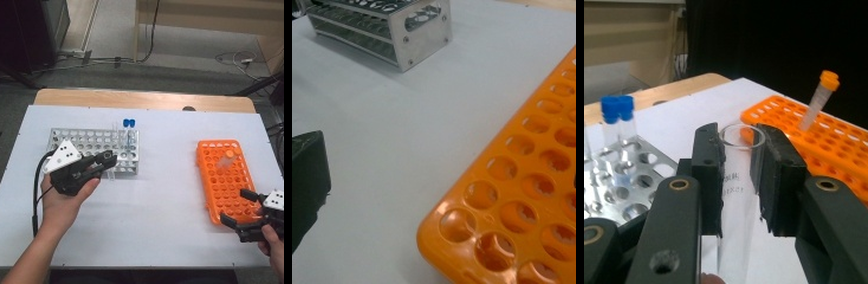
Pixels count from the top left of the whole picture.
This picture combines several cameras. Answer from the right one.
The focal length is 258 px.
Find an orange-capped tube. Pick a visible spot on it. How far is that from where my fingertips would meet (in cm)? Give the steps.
Where the fingertips would meet: pixel (733, 146), depth ≈ 11.2 cm
Orange-capped tube: pixel (821, 94), depth ≈ 34.7 cm
Ahead = object depth - fingertip depth = 34.7 - 11.2 = 23.5 cm
Right of the fingertips ≈ 14.0 cm
Down from the fingertips ≈ -6.7 cm
Distance = sqrt(ahead^2 + right^2 + down^2) = sqrt(23.5^2 + 14.0^2 + (-6.7)^2) = 28.2 cm
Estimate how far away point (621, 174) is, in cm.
21.9
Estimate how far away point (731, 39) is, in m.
1.426
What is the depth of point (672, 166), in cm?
23.7
